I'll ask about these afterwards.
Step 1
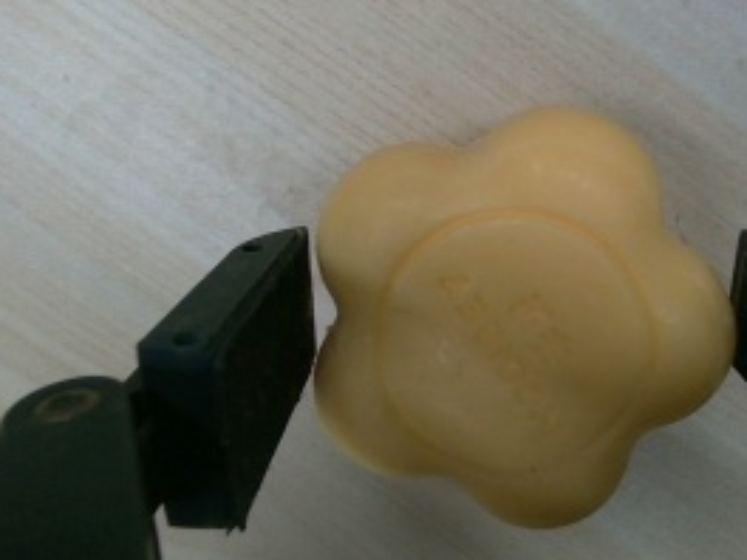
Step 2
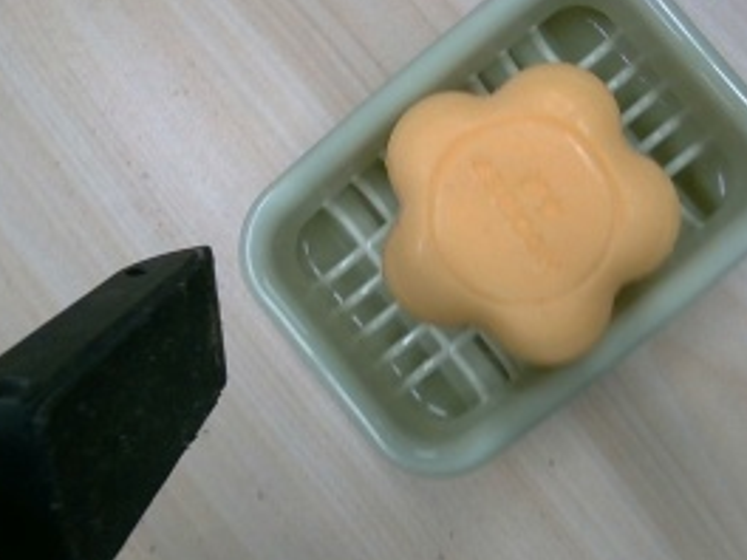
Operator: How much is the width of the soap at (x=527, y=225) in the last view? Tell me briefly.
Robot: I'd say 5.9 cm.
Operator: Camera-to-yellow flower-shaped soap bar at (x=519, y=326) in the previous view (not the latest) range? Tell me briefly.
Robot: 7.7 cm, roughly.
